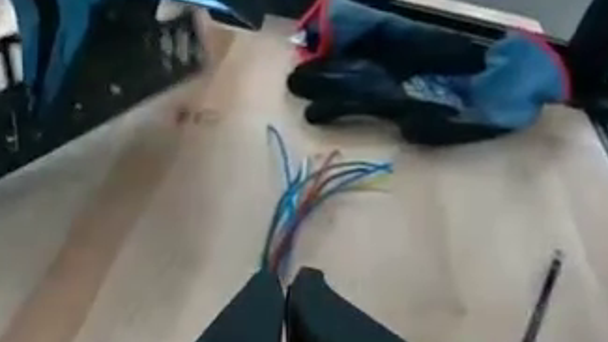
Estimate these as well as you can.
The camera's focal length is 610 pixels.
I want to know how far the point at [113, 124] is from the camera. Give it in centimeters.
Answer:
39.8 cm.
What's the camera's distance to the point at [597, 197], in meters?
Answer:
0.464 m.
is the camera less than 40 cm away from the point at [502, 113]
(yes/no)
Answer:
No.
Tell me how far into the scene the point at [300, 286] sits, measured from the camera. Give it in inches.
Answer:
4.0 in.
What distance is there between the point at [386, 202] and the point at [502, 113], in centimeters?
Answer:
16.1 cm.
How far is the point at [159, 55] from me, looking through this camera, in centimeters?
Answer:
34.4 cm.
